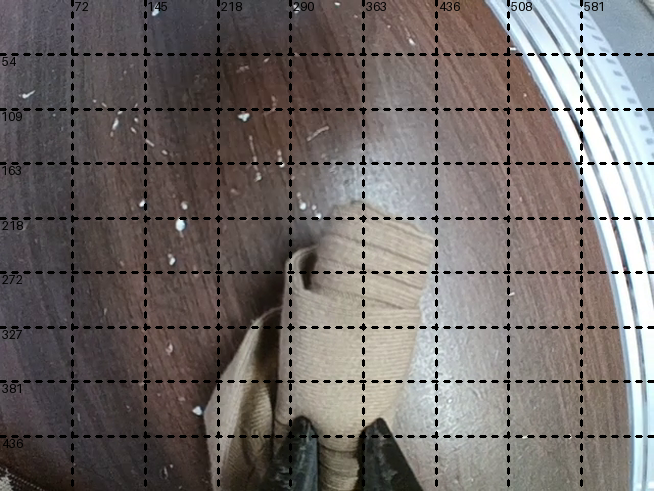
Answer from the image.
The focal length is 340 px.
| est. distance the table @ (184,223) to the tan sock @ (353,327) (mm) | 65 |
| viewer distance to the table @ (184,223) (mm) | 106 |
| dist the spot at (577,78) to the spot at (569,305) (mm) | 147 |
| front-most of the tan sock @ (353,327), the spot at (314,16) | tan sock @ (353,327) |
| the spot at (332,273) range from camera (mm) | 85 |
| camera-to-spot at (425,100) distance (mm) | 132 |
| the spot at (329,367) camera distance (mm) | 83 |
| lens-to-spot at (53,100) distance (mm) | 99 |
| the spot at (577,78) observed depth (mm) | 163 |
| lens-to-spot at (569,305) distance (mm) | 135 |
